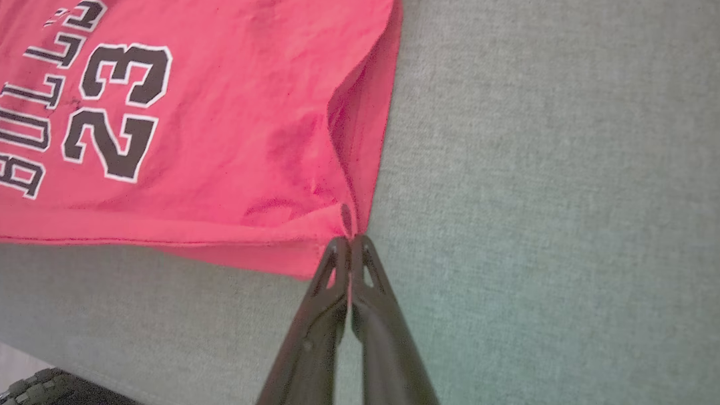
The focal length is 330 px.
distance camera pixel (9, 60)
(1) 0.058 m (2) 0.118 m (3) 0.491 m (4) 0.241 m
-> 4
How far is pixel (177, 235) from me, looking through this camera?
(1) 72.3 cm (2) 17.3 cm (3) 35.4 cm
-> 2
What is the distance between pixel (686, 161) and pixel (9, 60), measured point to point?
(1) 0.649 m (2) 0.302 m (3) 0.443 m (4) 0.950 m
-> 3
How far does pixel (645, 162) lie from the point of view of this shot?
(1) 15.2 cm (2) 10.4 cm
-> 1
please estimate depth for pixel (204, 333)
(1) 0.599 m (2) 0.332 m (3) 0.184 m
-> 3
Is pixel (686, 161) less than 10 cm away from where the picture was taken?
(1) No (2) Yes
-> 1
